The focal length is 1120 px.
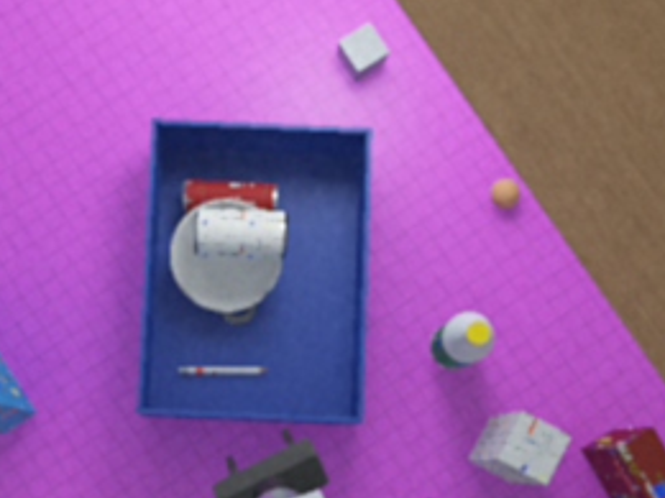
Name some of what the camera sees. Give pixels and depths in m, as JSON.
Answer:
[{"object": "bottle", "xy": [461, 340], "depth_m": 1.460}]

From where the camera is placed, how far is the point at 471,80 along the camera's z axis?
2.58 meters

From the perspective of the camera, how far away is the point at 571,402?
63.62 inches

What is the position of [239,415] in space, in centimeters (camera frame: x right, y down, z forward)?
(-12.3, 21.8, 145.8)

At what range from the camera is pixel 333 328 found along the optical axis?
1607 mm

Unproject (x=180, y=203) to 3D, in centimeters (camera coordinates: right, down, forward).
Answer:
(-22.1, -6.6, 162.4)

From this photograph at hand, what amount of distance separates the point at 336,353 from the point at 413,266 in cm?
16.9

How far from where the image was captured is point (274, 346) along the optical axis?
1596 mm

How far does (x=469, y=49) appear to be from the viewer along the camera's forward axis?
8.525 feet

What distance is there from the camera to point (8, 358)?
1566 mm

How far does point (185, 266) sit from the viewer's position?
5.111 feet

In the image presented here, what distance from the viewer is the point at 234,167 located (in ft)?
5.38
